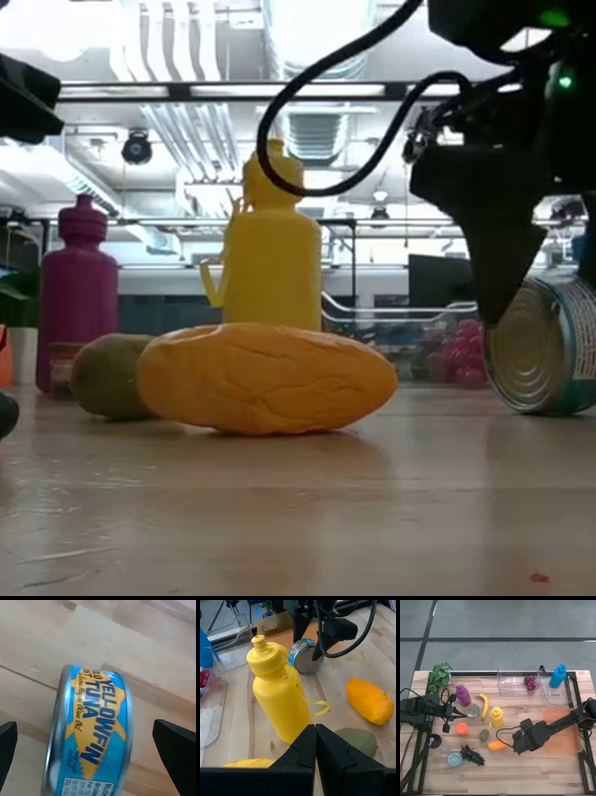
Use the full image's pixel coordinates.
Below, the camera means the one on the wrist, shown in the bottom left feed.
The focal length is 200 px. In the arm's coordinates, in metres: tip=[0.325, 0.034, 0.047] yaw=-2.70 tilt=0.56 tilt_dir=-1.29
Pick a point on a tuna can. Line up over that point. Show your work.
Tuna can: at (87, 735)
Where the gripper would land: (90, 730)
Gap right in the picture ~ -0.007 m
Gap up in the picture ~ -0.002 m
Picture right, in the arm's axes = (cos(yaw), sin(yaw)) = (cos(-2.70), sin(-2.70)) = (-0.904, -0.427)
Picture up, in the arm's axes = (-sin(yaw), cos(yaw)) = (0.427, -0.904)
Move = gap right * picture right + gap up * picture up = -0.007 * (-0.904, -0.427) + (-0.002) * (0.427, -0.904) = (0.005, 0.005) m
New position = tip + move = (0.325, 0.034) + (0.005, 0.005) = (0.330, 0.039) m
Length of the move = sqrt(0.005**2 + 0.005**2) = 0.007 m
Already lined up (within 0.02 m)? 0.007 < 0.02, so yes
